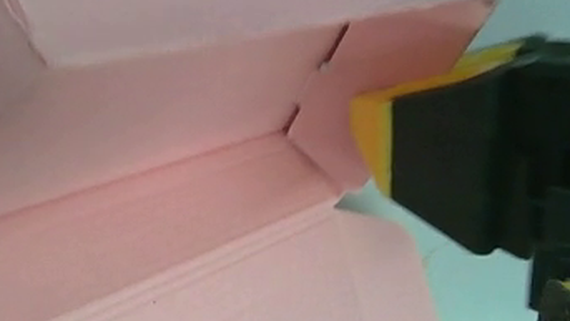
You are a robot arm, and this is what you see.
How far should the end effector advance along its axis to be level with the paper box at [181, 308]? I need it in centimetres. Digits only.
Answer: 9.4
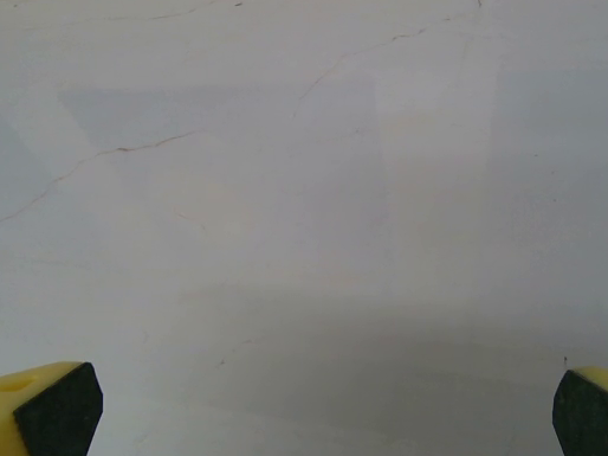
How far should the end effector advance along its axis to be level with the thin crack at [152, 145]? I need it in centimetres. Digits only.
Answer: 20.2
